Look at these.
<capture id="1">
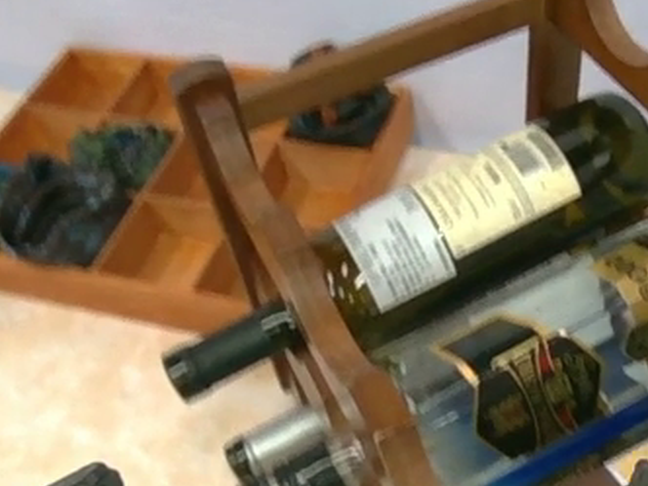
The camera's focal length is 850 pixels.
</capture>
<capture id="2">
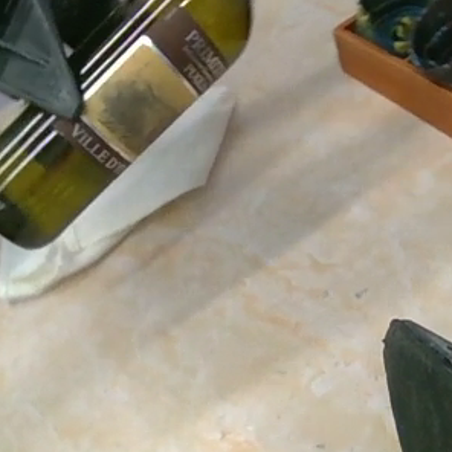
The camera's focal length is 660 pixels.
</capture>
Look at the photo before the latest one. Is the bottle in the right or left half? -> right
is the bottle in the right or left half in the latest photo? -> left
